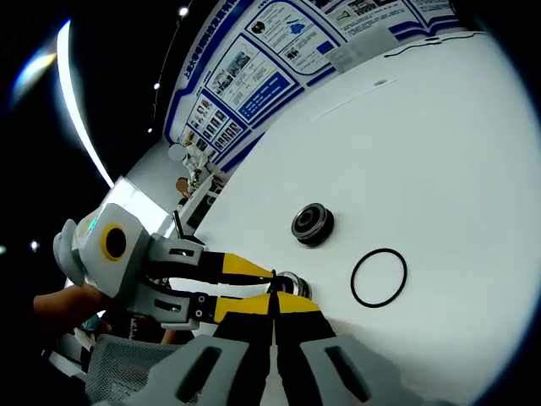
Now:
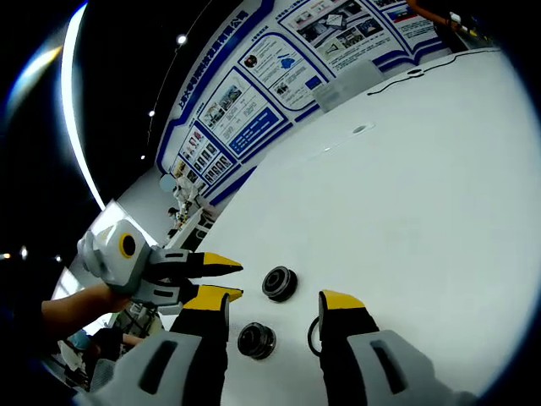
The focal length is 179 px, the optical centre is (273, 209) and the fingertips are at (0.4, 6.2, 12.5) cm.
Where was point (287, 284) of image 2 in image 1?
[323, 222]
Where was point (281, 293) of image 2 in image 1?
[317, 234]
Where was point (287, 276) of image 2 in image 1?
[323, 213]
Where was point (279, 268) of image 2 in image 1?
[312, 205]
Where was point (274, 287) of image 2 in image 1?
[307, 226]
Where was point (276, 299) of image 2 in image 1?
[310, 243]
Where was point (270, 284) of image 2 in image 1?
[302, 224]
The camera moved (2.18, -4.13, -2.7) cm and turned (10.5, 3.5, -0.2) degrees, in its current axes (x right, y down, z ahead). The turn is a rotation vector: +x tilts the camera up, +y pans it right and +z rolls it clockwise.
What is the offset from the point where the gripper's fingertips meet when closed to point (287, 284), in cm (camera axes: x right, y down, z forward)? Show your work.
In image 1: (323, 222)
Lens distortion: too large to triangulate
Depth by eye ≈ 18.6 cm
Right of the camera ≈ 1.5 cm
Down from the camera ≈ 8.3 cm
From the fingertips = (right, down, depth) - fingertips = (1.5, 8.3, 18.6) - (0.4, 6.2, 12.5) = (1.1, 2.1, 6.1) cm
If I closed now, would that point be between the fingertips? no
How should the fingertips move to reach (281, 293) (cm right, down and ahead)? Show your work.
In image 1: (317, 234)
Lens distortion: small
Without the rotation = (317, 234) rotated by (-10.5, -3.5, 0.2) degrees = (307, 268)
Shift in x = 307 - 281 = 26 px
Pixels from centre = 307 - 273 = 34 px
Depth = (focal length * move right - pixels from centre * move ahead) / shift = (179 * 2.18 - 34 * (-2.7)) / 26 = (390.22 - (-91.8)) / 26 = 482.02 / 26 = 18.5 cm
Right of the camera ≈ 0.9 cm
Down from the camera ≈ 9.5 cm
From the fingertips = (right, down, depth) - fingertips = (0.9, 9.5, 18.5) - (0.4, 6.2, 12.5) = (0.5, 3.3, 6.0) cm
If I closed now, would that point be between the fingertips? no
